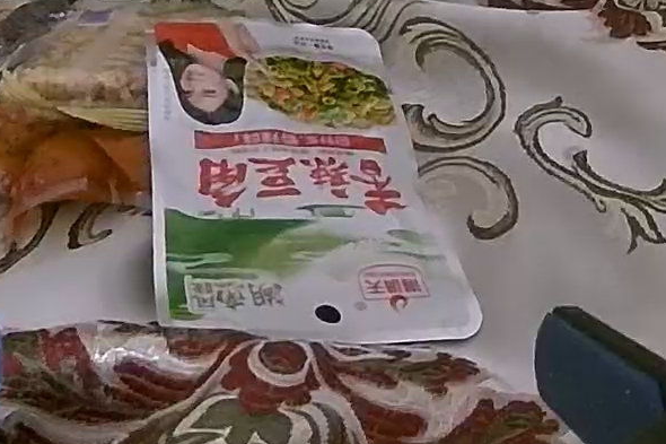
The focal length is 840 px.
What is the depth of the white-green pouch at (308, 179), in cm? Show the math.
Real size ~ 9.4 cm
Endpoints: (151, 184), (417, 176)
Size in pixels = sqrt((417 - 151)**2 + (184 - 176)**2) = 266 px
Distance from the camera = focal length * real size / size in pixels = 840 * 9.4 / 266 = 29.7 cm
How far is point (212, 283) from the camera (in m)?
0.25
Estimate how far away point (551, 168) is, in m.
0.28
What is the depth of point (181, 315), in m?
0.23
